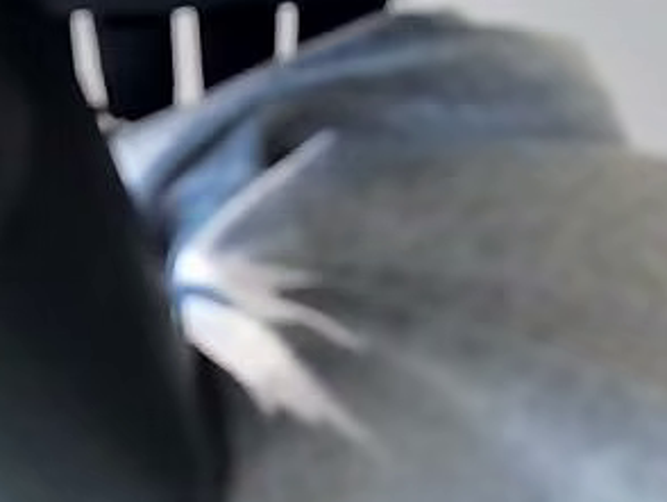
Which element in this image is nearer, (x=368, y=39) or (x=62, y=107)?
(x=62, y=107)

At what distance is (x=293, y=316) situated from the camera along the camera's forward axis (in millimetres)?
100

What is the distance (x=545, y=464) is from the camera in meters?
0.097

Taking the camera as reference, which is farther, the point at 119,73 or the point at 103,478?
the point at 119,73

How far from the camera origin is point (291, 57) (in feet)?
0.342

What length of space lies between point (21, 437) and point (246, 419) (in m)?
0.034

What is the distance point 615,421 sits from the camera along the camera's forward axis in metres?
0.096

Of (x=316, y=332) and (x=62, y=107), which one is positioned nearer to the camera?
(x=62, y=107)

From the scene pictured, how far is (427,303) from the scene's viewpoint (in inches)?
3.91

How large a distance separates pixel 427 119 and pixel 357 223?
0.062 feet

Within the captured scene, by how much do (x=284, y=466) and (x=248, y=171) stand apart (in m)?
0.042

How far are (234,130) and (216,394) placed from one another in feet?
0.130

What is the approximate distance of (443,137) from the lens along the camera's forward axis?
0.103m

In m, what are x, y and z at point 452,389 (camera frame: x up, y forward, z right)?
(-0.018, 0.098, 0.015)

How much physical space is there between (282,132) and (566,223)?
42mm

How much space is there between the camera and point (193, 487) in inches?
3.49

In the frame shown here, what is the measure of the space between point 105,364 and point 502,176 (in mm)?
60

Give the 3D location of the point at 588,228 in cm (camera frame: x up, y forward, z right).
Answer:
(0.4, 10.0, 3.3)

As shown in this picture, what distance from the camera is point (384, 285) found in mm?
100

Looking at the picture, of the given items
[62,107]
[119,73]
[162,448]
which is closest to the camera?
[62,107]

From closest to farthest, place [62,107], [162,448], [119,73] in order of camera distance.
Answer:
[62,107] → [162,448] → [119,73]

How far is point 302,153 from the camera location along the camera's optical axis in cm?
10.3

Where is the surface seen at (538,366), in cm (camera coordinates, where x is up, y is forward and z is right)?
(-1.4, 9.7, 2.6)
